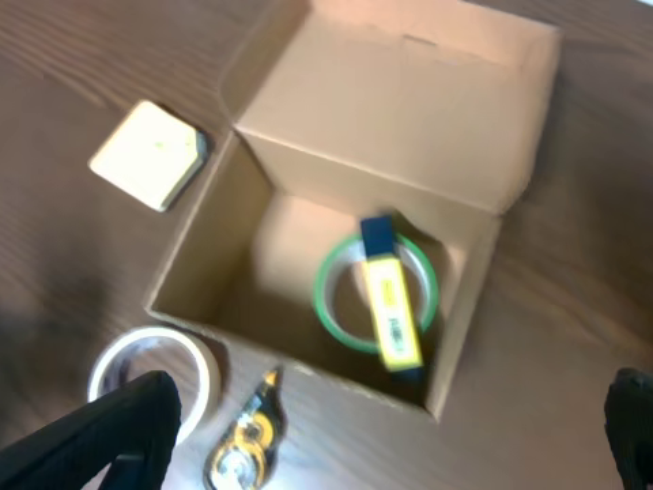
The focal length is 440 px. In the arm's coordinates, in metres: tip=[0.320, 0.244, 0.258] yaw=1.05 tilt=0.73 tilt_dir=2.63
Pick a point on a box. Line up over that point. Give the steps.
Box: at (384, 93)
Spot straight below the gripper: (392, 388)
Offset right in the image ~ -0.006 m
Offset up in the image ~ 0.203 m
Image right, in the arm's axes = (cos(yaw), sin(yaw)) = (cos(1.05), sin(1.05)) = (0.498, 0.867)
Image up, in the arm's axes = (-sin(yaw), cos(yaw)) = (-0.867, 0.498)
Move = offset right * image right + offset up * image up = -0.006 * (0.498, 0.867) + 0.203 * (-0.867, 0.498) = (-0.179, 0.096) m
Goal = tip + move = (0.320, 0.244) + (-0.179, 0.096) = (0.141, 0.340) m
Distance to move = sqrt((-0.179)**2 + 0.096**2) = 0.203 m
Lined up already (within 0.02 m)? 0.203 >= 0.02, so no
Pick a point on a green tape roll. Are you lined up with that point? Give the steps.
Green tape roll: at (347, 253)
Spot straight below the gripper: (392, 388)
Offset right in the image ~ -0.036 m
Offset up in the image ~ 0.101 m
Image right, in the arm's axes = (cos(yaw), sin(yaw)) = (cos(1.05), sin(1.05)) = (0.498, 0.867)
Image up, in the arm's axes = (-sin(yaw), cos(yaw)) = (-0.867, 0.498)
Move = offset right * image right + offset up * image up = -0.036 * (0.498, 0.867) + 0.101 * (-0.867, 0.498) = (-0.105, 0.019) m
Goal = tip + move = (0.320, 0.244) + (-0.105, 0.019) = (0.215, 0.263) m
Distance to move = sqrt((-0.105)**2 + 0.019**2) = 0.107 m
Lined up (within 0.02 m)? 0.107 >= 0.02, so no
